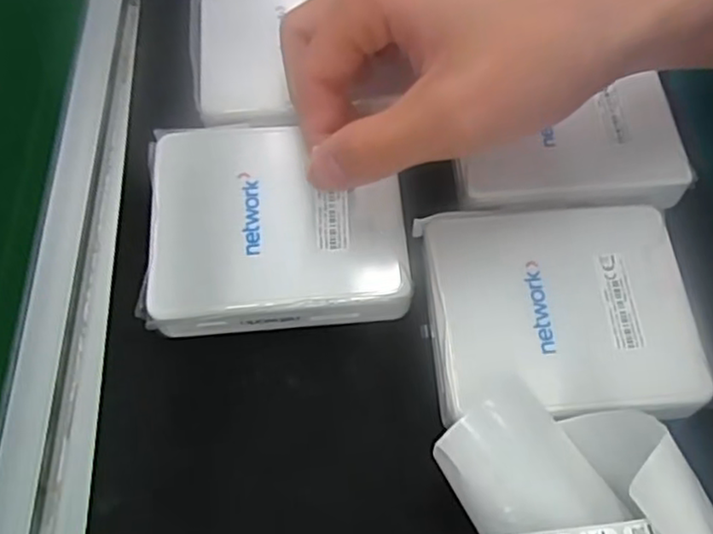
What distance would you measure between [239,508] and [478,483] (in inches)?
3.31

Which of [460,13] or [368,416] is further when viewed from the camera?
[368,416]

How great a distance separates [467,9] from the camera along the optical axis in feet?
0.67

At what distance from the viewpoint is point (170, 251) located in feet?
0.83

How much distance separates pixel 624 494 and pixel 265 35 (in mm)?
234

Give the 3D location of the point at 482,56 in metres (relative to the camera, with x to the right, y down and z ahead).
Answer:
(0.038, -0.063, 0.203)

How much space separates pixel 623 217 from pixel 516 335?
6.7cm

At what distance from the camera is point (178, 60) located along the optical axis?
36.9 cm

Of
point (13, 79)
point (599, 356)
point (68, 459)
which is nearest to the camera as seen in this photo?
point (599, 356)

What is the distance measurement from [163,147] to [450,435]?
161 mm

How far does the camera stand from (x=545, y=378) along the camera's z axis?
22.9 centimetres

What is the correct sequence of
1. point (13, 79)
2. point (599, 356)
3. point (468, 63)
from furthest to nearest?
point (13, 79) > point (599, 356) > point (468, 63)

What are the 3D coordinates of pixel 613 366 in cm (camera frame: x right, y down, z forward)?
(9.1, 3.5, 23.1)

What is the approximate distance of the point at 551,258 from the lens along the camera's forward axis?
0.25m

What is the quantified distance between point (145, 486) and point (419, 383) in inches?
3.99

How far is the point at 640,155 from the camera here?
0.27m

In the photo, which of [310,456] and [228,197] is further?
[228,197]

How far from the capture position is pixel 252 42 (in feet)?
0.99

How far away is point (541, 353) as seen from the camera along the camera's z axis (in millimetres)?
233

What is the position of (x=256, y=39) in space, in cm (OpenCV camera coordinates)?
(-4.3, -9.9, 30.2)

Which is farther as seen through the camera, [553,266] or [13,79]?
[13,79]

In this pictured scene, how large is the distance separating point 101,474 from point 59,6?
841mm

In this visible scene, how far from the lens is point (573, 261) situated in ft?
0.82
